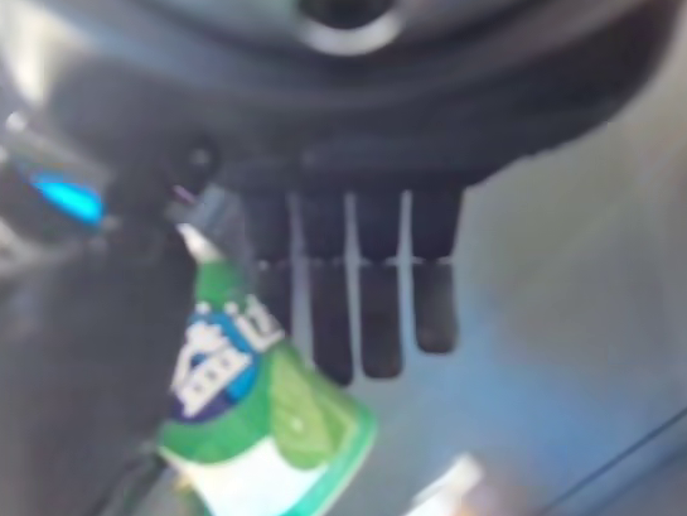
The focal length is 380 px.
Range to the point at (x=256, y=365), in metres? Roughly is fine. about 0.09 meters
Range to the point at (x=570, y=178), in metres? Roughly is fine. about 0.27 meters
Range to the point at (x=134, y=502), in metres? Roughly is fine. about 0.07 meters
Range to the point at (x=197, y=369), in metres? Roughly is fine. about 0.08 meters
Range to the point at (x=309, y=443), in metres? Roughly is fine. about 0.09 meters
